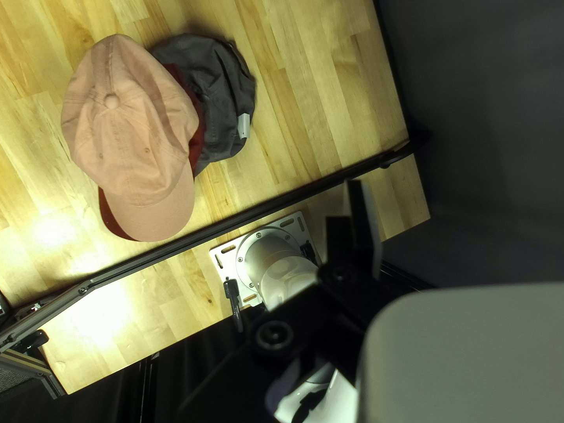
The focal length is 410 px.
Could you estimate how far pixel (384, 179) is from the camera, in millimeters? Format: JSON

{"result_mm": 797}

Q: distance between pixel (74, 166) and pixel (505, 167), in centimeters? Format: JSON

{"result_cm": 66.2}

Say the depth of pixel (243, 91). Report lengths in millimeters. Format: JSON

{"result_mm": 660}

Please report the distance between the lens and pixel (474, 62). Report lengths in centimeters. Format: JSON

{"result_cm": 59.2}

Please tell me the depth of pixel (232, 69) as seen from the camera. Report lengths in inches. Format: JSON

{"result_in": 25.3}

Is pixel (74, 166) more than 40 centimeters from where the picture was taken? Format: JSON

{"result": true}

